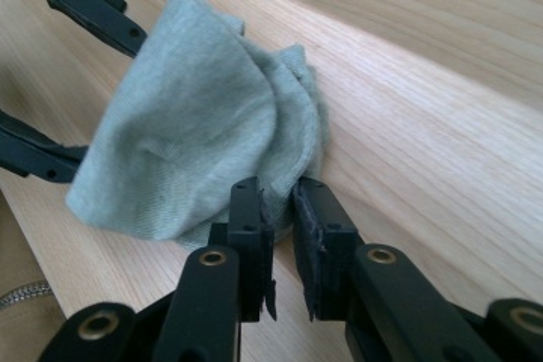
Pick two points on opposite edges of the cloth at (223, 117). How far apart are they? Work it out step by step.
Actual size ≈ 6.5 cm
Edges: (167, 239), (257, 45)
Apparent size = √((257 - 167)² + (239 - 45)²) = 214 px
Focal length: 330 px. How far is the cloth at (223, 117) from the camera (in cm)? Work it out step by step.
Depth = focal length × actual size / apparent size = 330 × 6.5 / 214 = 10.0 cm
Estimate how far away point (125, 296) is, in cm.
13.5
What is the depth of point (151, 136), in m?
0.09
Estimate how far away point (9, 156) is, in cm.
10.7
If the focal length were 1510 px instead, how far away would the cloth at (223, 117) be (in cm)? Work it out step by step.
Depth = focal length × actual size / apparent size = 1510 × 6.5 / 214 = 45.9 cm
